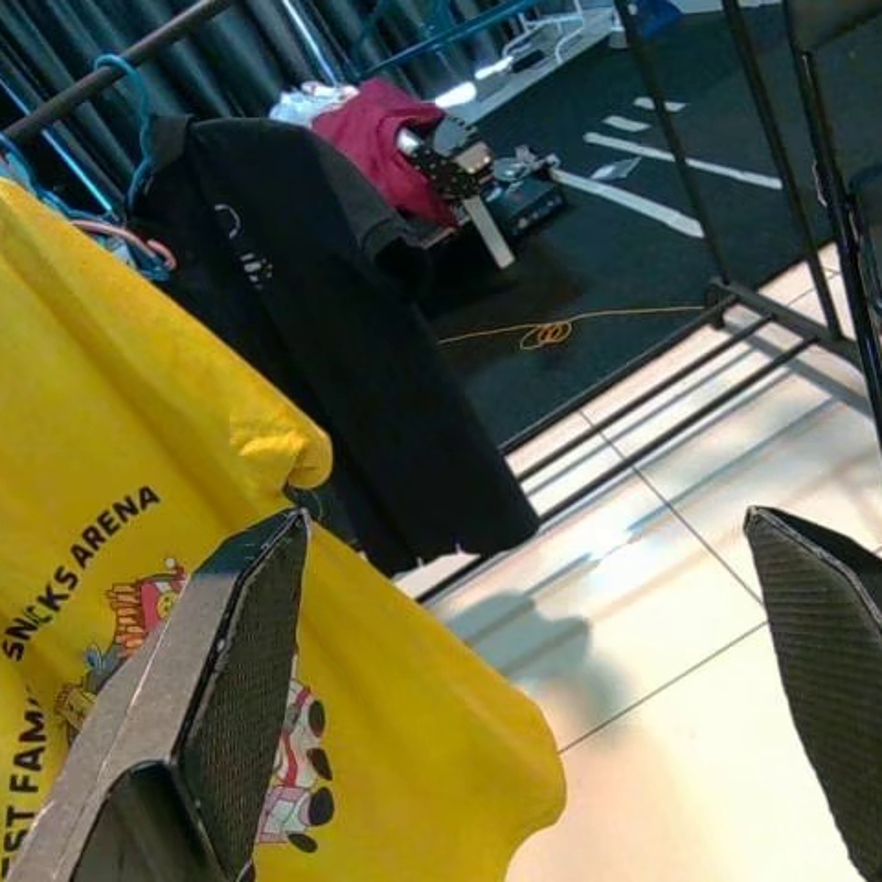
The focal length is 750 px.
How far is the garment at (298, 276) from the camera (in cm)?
89.4
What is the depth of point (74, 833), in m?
0.063
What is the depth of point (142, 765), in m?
0.067
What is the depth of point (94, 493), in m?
0.392
